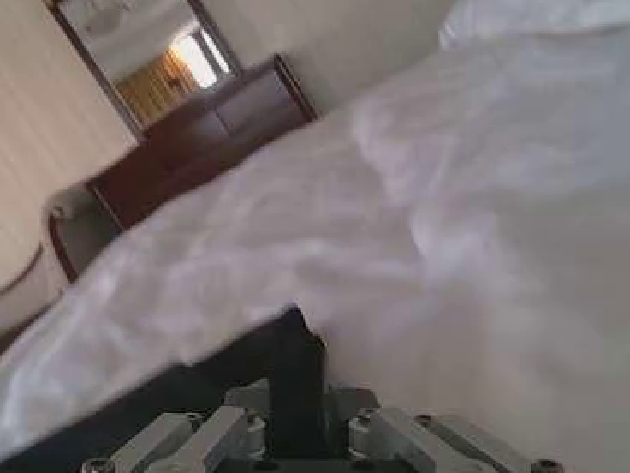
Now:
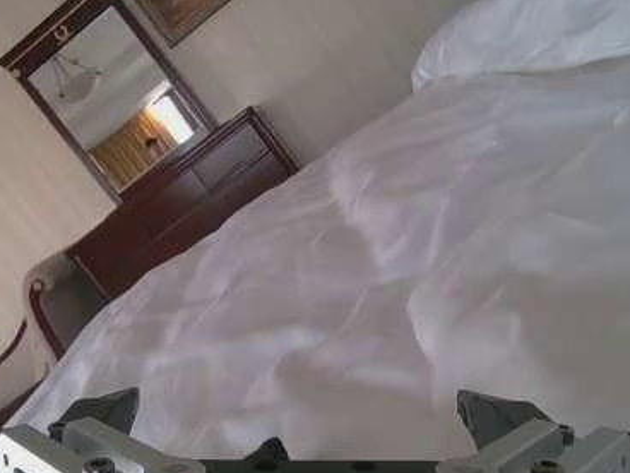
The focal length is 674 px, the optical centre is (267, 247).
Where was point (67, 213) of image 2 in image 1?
[88, 145]
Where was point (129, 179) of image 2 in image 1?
[151, 116]
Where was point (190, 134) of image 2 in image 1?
[214, 77]
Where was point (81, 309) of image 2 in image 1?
[96, 237]
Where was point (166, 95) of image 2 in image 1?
[191, 35]
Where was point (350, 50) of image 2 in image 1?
[381, 4]
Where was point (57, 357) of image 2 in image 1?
[70, 281]
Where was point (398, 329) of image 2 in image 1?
[399, 240]
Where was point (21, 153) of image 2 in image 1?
[46, 82]
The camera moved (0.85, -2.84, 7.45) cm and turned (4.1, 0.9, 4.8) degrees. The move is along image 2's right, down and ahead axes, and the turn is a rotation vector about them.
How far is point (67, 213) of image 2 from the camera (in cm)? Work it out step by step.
Same point in image 1: (88, 145)
Lens distortion: small
Without the rotation = (88, 145) rotated by (-4.1, -0.9, -4.8) degrees = (72, 209)
Disparity in x = 72 − 67 = 5 px, too small to triangulate
Estimated depth ≈ 376.4 cm
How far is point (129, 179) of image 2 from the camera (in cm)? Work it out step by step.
Same point in image 1: (151, 116)
Lens distortion: small
Without the rotation = (151, 116) rotated by (-4.1, -0.9, -4.8) degrees = (133, 176)
Disparity in x = 133 − 129 = 4 px, too small to triangulate
Estimated depth ≈ 367.3 cm
